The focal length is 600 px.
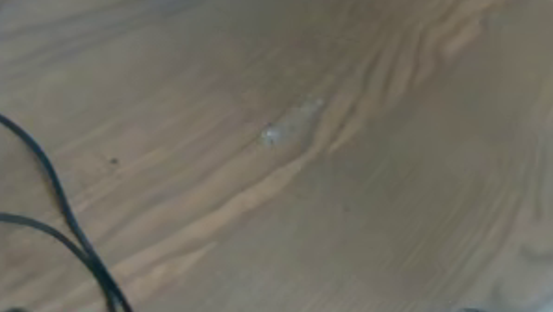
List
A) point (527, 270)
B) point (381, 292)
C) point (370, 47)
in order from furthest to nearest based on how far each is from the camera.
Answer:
point (370, 47)
point (527, 270)
point (381, 292)

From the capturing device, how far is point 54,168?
0.43 m

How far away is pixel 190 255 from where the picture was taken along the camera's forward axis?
441 mm

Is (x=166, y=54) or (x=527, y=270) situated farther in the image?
(x=527, y=270)

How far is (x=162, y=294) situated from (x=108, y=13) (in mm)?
253

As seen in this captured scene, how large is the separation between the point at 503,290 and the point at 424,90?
0.21 m

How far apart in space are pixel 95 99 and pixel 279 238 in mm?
183

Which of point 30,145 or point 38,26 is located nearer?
point 30,145

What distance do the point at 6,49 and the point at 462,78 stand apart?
47.1 cm

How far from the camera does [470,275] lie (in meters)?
0.54

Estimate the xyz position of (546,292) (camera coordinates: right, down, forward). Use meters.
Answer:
(0.245, 0.124, 0.565)

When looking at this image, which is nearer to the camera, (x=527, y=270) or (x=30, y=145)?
(x=30, y=145)

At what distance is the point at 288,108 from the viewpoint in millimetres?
550

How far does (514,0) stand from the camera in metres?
0.81

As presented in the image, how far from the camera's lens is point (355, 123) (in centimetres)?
57.5

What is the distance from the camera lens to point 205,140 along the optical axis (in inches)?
19.54

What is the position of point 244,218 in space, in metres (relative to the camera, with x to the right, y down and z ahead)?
(-0.026, 0.048, 0.475)

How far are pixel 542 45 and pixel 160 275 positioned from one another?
59.1 centimetres

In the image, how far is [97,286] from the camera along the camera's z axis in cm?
40.3

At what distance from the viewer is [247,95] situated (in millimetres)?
539

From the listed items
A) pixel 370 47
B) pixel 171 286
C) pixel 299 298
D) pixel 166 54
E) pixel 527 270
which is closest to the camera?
pixel 171 286

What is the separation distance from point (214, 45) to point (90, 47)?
11.5 centimetres

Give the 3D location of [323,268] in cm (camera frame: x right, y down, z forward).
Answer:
(3.6, 8.8, 48.3)
